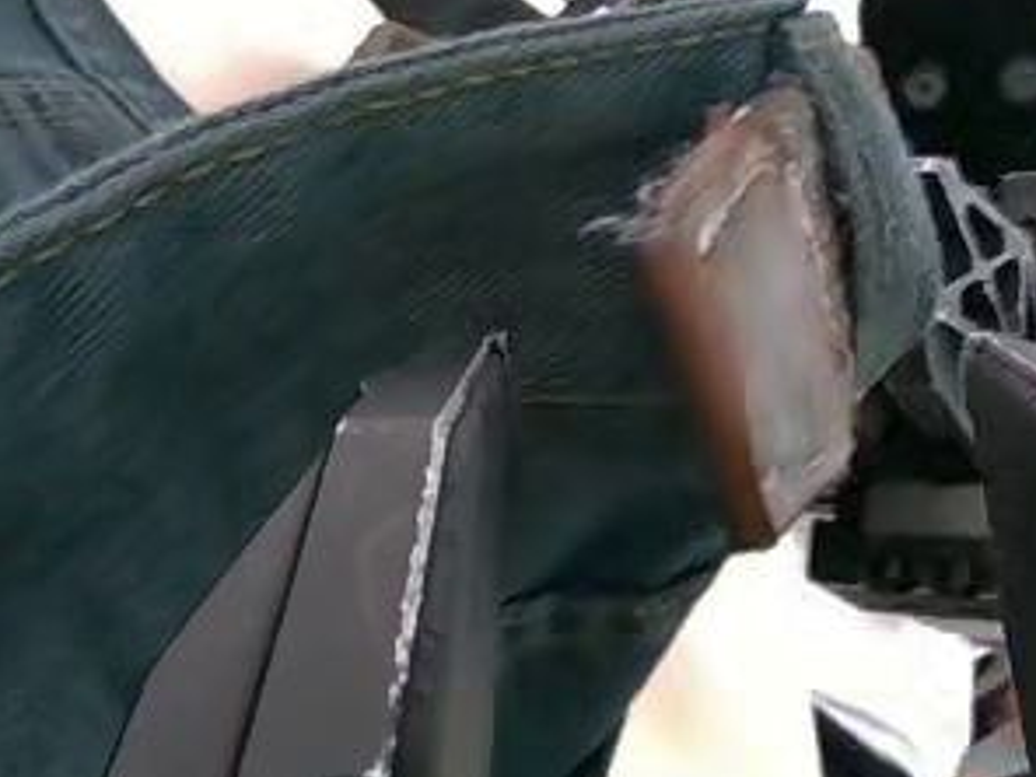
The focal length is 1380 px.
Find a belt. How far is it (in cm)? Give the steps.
Location: (750, 313)
Edges: (710, 128), (782, 535)
Size in pixels = √((782 - 710)² + (535 - 128)²) = 413 px
True size ≈ 3.2 cm
Distance from the camera = focal length · true size / size in pixels = 1380 · 3.2 / 413 = 10.7 cm
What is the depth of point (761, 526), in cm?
10.7
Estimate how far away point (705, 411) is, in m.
0.103
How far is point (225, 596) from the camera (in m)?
0.069
